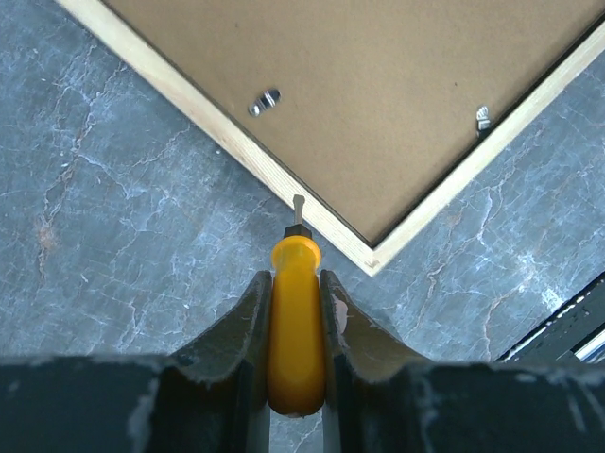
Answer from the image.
The distance from the camera to the spot at pixel 503,210 exceeds that to the spot at pixel 285,32 by seven centimetres.
The distance from the camera to the spot at pixel 151,308 is thirty centimetres.
The camera is separated from the spot at pixel 65,156 by twenty-six centimetres.
The range from the camera to the spot at pixel 112,187 is twenty-seven centimetres.
The estimated depth of the spot at pixel 8,19 from the camera is twenty-three centimetres.
Looking through the camera, the spot at pixel 286,166 is about twenty-seven centimetres away.
